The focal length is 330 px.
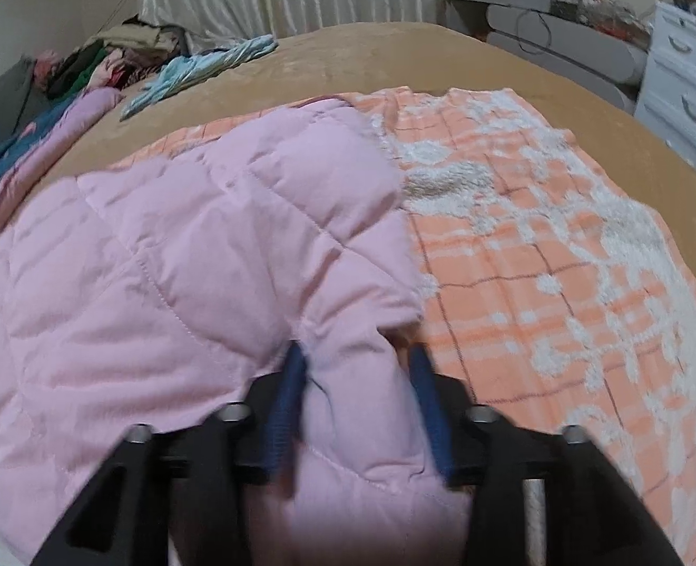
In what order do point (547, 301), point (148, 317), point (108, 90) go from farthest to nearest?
point (108, 90), point (547, 301), point (148, 317)

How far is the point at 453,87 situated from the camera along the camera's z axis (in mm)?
387

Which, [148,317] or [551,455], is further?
[148,317]

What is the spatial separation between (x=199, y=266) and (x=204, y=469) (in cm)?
8.3

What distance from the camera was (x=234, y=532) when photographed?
42 millimetres

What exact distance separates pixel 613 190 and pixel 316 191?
27.6 cm

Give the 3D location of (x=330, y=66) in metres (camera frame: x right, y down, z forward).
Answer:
(-0.040, -0.449, 0.566)

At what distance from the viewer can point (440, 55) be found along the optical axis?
1.859 feet

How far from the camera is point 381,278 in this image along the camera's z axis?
0.132 m

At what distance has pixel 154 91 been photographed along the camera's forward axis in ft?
2.229

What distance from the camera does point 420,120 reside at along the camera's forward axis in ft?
1.058

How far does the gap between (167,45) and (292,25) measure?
0.924 metres

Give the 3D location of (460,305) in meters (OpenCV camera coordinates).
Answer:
(0.063, 0.013, 0.175)

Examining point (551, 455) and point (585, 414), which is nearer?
point (551, 455)

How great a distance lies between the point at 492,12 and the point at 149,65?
2150mm

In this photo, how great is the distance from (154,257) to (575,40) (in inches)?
63.57

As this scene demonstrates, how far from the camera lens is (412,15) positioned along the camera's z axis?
1791 millimetres

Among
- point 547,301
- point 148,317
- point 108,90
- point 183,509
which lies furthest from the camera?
point 108,90

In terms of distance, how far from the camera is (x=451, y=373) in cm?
15.0

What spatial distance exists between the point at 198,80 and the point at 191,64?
0.285 feet

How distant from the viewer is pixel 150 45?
4.311ft

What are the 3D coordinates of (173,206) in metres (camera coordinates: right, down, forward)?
(-0.082, -0.035, 0.133)

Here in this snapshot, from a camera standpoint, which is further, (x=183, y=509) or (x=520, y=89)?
(x=520, y=89)
